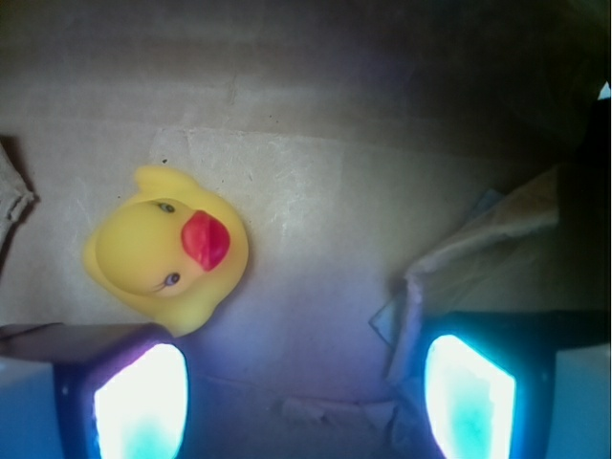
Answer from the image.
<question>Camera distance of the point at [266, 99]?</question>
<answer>0.078 m</answer>
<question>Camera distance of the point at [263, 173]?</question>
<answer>0.077 m</answer>
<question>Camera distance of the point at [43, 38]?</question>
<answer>0.073 m</answer>
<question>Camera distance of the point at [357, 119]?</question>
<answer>0.079 m</answer>
